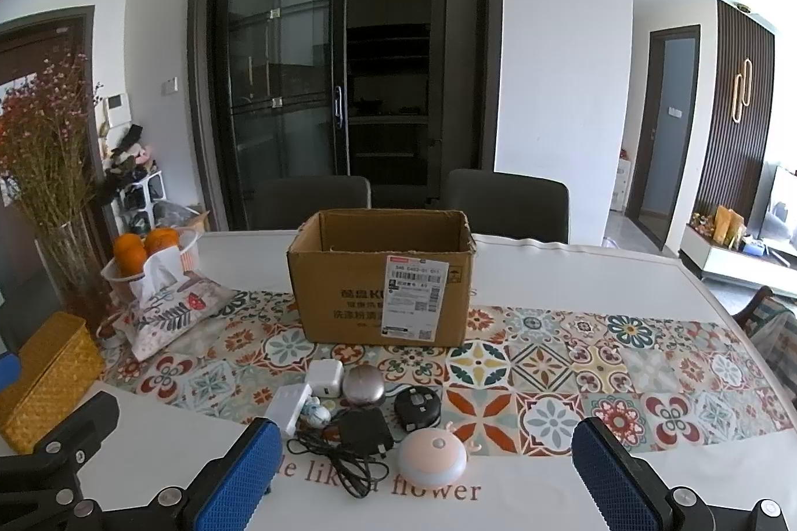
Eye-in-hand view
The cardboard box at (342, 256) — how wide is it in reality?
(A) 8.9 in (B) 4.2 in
(A)
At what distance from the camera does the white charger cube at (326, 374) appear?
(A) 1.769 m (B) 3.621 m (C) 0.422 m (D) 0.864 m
(C)
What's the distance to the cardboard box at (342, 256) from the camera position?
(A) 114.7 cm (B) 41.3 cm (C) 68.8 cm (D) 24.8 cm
(B)
